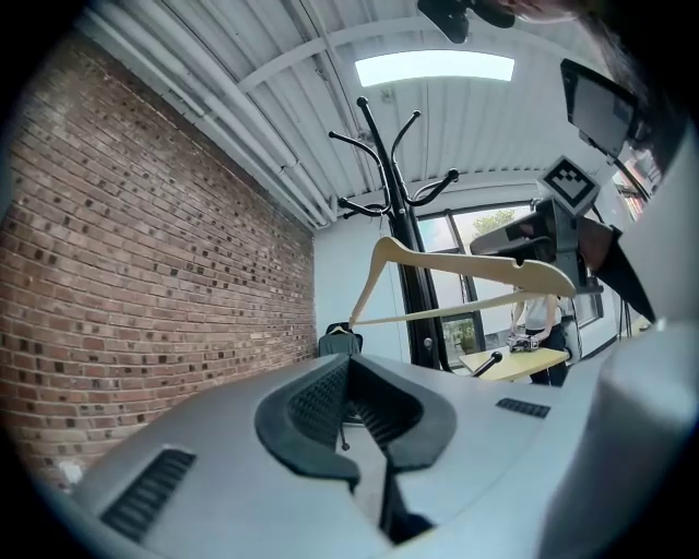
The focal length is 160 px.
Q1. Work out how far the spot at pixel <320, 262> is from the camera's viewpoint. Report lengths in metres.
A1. roughly 2.35m

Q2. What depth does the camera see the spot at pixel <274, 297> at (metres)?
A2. roughly 1.48m

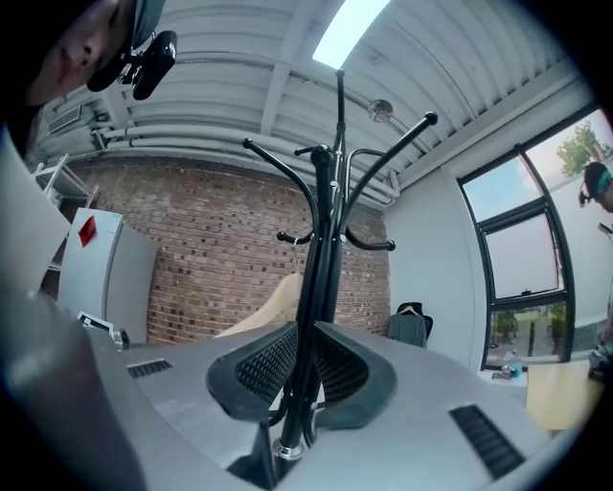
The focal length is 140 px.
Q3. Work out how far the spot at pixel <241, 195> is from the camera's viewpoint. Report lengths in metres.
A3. roughly 1.35m

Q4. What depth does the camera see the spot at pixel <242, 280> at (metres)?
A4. roughly 1.19m

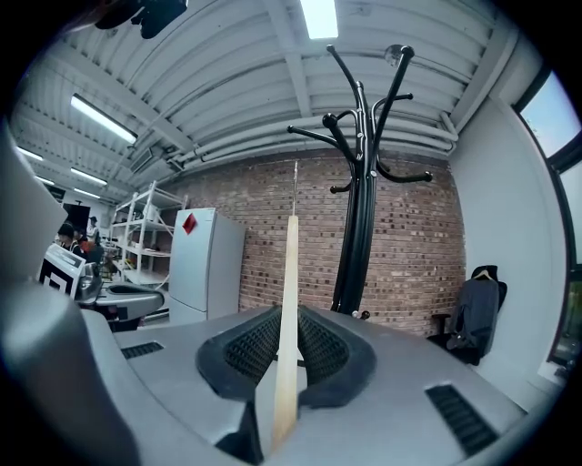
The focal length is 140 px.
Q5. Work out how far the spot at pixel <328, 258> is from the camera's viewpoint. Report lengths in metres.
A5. roughly 1.33m

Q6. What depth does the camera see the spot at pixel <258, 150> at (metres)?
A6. roughly 1.57m

